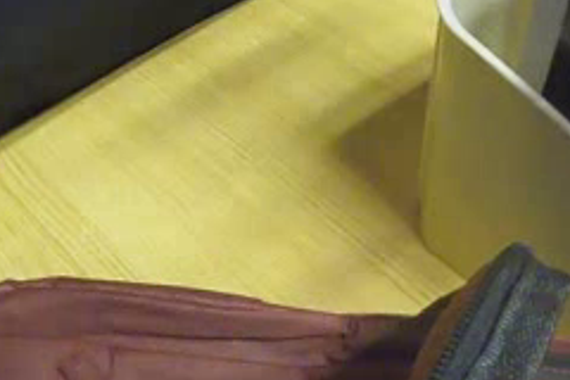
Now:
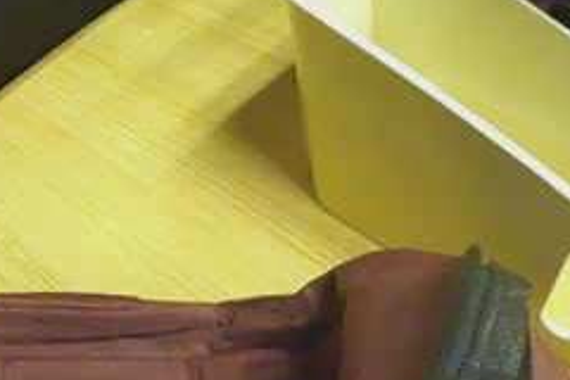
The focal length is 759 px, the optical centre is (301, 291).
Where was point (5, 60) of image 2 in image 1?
[112, 50]
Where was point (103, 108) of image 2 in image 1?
[205, 112]
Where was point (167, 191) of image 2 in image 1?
[263, 204]
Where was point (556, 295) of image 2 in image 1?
out of view
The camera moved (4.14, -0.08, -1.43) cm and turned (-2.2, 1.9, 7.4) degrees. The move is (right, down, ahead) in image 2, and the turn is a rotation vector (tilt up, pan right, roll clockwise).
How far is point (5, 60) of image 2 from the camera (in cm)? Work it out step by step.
Same point in image 1: (112, 50)
Lens distortion: too large to triangulate
Estimated depth ≈ 51.3 cm
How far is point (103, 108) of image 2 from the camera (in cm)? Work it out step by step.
Same point in image 1: (205, 112)
Lens distortion: too large to triangulate
Estimated depth ≈ 54.2 cm
